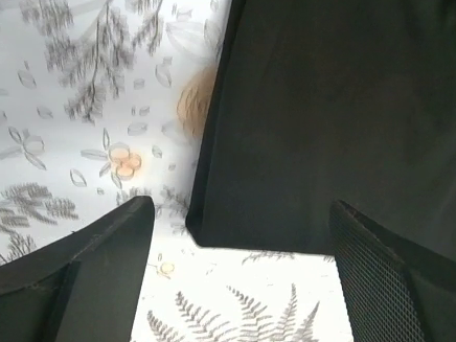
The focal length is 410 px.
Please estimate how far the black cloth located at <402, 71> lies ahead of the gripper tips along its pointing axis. 90 millimeters
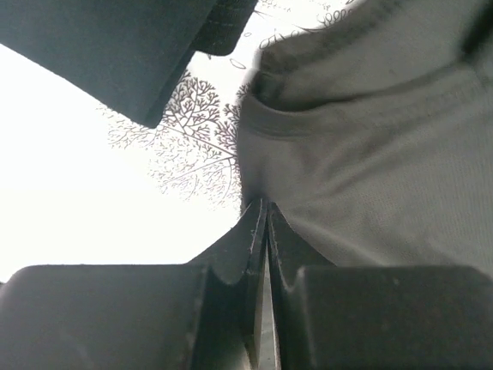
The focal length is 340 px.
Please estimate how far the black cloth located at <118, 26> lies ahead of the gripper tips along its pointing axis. 18 millimeters
